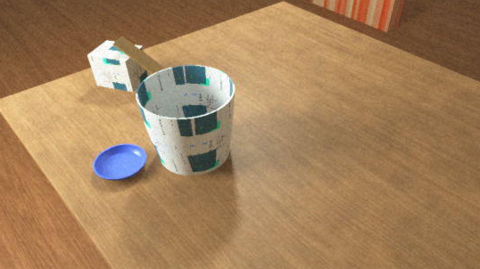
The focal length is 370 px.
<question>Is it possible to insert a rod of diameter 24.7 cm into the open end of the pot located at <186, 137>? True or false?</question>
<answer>False</answer>
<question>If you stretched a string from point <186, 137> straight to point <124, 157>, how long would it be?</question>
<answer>Roughly 18.3 cm</answer>
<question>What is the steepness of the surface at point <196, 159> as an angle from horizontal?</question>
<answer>Roughly 82°</answer>
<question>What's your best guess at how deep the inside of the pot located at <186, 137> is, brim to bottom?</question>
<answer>Roughly 14.2 cm</answer>
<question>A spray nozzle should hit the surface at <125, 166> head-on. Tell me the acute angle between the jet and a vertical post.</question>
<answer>Roughly 0°</answer>
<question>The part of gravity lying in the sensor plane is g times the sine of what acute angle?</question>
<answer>Roughly 50°</answer>
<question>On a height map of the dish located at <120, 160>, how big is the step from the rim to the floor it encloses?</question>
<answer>Roughly 1.2 cm</answer>
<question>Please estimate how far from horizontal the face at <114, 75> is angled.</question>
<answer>Roughly 90°</answer>
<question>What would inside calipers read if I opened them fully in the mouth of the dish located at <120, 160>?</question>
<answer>Roughly 9.0 cm</answer>
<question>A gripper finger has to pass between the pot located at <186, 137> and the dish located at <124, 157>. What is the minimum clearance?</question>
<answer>Roughly 2.1 cm</answer>
